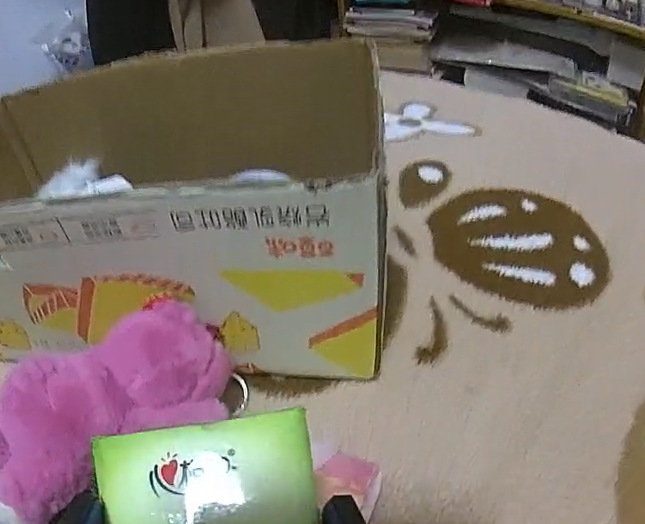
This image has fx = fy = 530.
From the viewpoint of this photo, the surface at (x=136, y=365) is 7.4 in away.
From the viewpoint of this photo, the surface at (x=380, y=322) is 8.6 in away.
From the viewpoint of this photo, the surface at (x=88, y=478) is 6.7 in away.
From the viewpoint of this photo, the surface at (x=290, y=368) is 9.5 in away.
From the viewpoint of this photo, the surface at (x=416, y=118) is 17.9 in away.
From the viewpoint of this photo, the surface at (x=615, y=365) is 9.5 in away.
